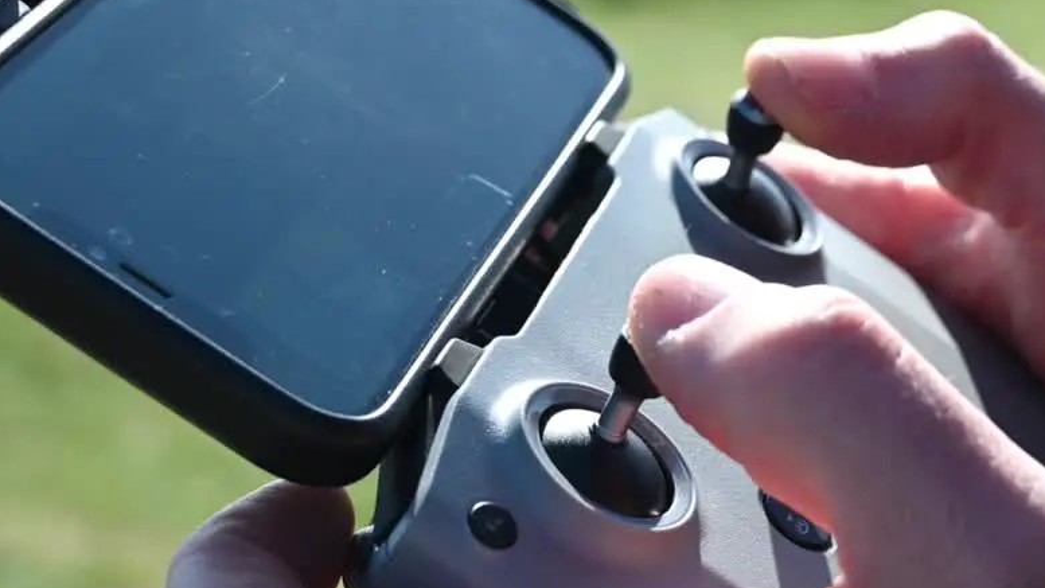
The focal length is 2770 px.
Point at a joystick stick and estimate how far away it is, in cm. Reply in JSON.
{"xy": [612, 443], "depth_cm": 43.0}
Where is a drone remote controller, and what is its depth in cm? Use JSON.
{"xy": [611, 450], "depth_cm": 43.0}
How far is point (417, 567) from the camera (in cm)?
40.6
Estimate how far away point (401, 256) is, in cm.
45.5
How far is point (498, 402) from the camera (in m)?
0.430
